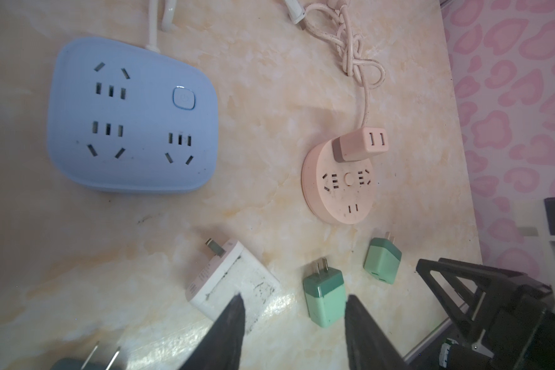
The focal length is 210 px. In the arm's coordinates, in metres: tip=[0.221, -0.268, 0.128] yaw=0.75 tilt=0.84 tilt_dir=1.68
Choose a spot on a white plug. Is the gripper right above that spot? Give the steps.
White plug: pixel (228, 279)
Where the gripper would land: (232, 272)
Offset right in the image ~ -0.003 m
Offset up in the image ~ -0.005 m
Image right, in the arm's axes = (cos(yaw), sin(yaw)) = (cos(0.75), sin(0.75)) = (0.732, 0.682)
Image up, in the arm's axes = (-sin(yaw), cos(yaw)) = (-0.682, 0.732)
Move = offset right * image right + offset up * image up = -0.003 * (0.732, 0.682) + (-0.005) * (-0.682, 0.732) = (0.001, -0.006) m
New position = tip + move = (0.221, -0.268) + (0.001, -0.006) = (0.222, -0.274) m
Length of the move = sqrt(0.001**2 + (-0.006)**2) = 0.006 m
Lined up (within 0.02 m)? 0.006 < 0.02, so yes
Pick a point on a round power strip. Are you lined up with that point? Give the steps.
Round power strip: pixel (339, 191)
Where the gripper would land: (232, 272)
Offset right in the image ~ 0.120 m
Offset up in the image ~ 0.070 m
Image right, in the arm's axes = (cos(yaw), sin(yaw)) = (cos(0.75), sin(0.75)) = (0.732, 0.682)
Image up, in the arm's axes = (-sin(yaw), cos(yaw)) = (-0.682, 0.732)
Move = offset right * image right + offset up * image up = 0.120 * (0.732, 0.682) + 0.070 * (-0.682, 0.732) = (0.040, 0.133) m
New position = tip + move = (0.221, -0.268) + (0.040, 0.133) = (0.261, -0.135) m
Length of the move = sqrt(0.040**2 + 0.133**2) = 0.139 m
Lined up (within 0.02 m)? 0.139 >= 0.02, so no
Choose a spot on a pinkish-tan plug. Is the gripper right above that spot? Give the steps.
Pinkish-tan plug: pixel (362, 144)
Where the gripper would land: (232, 272)
Offset right in the image ~ 0.112 m
Offset up in the image ~ 0.109 m
Image right, in the arm's axes = (cos(yaw), sin(yaw)) = (cos(0.75), sin(0.75)) = (0.732, 0.682)
Image up, in the arm's axes = (-sin(yaw), cos(yaw)) = (-0.682, 0.732)
Move = offset right * image right + offset up * image up = 0.112 * (0.732, 0.682) + 0.109 * (-0.682, 0.732) = (0.008, 0.156) m
New position = tip + move = (0.221, -0.268) + (0.008, 0.156) = (0.229, -0.112) m
Length of the move = sqrt(0.008**2 + 0.156**2) = 0.156 m
Lined up (within 0.02 m)? 0.156 >= 0.02, so no
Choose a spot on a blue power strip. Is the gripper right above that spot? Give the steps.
Blue power strip: pixel (130, 119)
Where the gripper would land: (232, 272)
Offset right in the image ~ -0.075 m
Offset up in the image ~ 0.101 m
Image right, in the arm's axes = (cos(yaw), sin(yaw)) = (cos(0.75), sin(0.75)) = (0.732, 0.682)
Image up, in the arm's axes = (-sin(yaw), cos(yaw)) = (-0.682, 0.732)
Move = offset right * image right + offset up * image up = -0.075 * (0.732, 0.682) + 0.101 * (-0.682, 0.732) = (-0.124, 0.023) m
New position = tip + move = (0.221, -0.268) + (-0.124, 0.023) = (0.097, -0.245) m
Length of the move = sqrt((-0.124)**2 + 0.023**2) = 0.126 m
Lined up (within 0.02 m)? 0.126 >= 0.02, so no
